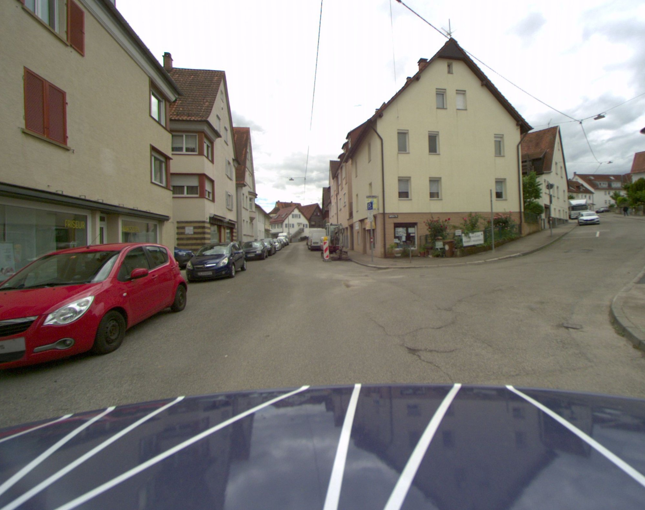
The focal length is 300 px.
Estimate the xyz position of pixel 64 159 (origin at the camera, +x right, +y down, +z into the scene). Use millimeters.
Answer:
(-6964, -2639, 8921)

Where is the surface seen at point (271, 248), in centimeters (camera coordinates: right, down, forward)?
(-419, -64, 2660)

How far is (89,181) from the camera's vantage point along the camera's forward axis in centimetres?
990

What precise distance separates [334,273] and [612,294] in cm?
919

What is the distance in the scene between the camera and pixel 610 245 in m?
13.4

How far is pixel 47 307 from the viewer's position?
432 cm

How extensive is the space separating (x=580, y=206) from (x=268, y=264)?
55027mm

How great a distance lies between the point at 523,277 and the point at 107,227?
14.1m

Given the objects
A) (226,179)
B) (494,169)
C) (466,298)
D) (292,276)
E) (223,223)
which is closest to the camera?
(466,298)

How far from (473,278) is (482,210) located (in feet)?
37.5

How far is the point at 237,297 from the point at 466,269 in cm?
886

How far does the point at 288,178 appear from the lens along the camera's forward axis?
2875cm

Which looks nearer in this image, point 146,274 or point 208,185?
point 146,274

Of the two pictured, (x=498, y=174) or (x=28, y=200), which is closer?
(x=28, y=200)

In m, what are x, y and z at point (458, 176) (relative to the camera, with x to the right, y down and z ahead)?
(9.09, -5.15, 18.22)

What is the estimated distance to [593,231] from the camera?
22.2 m

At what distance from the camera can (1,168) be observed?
23.7 ft

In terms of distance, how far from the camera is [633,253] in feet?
36.0

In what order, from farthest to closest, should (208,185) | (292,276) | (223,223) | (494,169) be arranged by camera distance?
(223,223), (208,185), (494,169), (292,276)

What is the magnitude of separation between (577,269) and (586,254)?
445 cm

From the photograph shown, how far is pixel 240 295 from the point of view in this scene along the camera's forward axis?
912cm

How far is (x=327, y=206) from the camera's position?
56435mm

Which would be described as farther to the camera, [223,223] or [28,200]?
[223,223]
